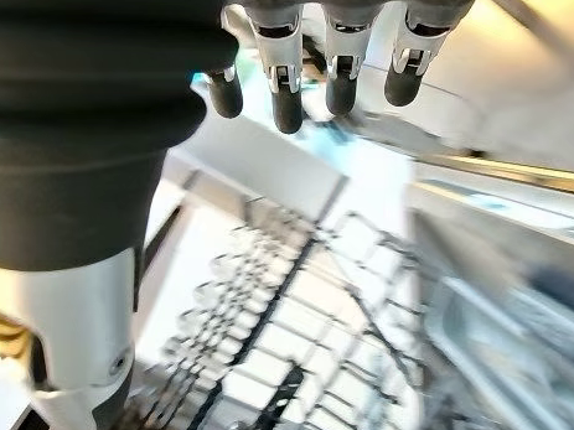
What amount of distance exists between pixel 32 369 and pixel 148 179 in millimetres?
50

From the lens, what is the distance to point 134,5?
0.163ft

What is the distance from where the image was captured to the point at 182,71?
5.9 centimetres

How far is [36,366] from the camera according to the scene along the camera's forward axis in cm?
8.2

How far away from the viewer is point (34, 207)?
6.1cm

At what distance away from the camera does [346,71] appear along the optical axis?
16.8 cm

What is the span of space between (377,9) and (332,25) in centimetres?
2.2

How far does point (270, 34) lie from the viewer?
13.8 centimetres

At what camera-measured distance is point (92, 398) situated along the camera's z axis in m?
0.09

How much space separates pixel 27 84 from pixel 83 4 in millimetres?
13

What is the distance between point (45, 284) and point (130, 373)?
0.04 meters

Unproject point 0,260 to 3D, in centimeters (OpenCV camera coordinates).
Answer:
(-4.9, 0.8, 6.6)

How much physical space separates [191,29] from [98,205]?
0.03 metres

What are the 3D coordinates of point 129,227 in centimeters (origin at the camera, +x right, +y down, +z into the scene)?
(-2.9, 0.2, 7.2)

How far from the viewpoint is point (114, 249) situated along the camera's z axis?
0.237 feet

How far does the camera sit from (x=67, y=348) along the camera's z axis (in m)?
0.08

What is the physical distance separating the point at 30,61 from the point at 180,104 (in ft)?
0.07

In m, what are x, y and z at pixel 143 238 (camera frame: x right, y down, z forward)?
(-0.029, 0.005, 0.079)
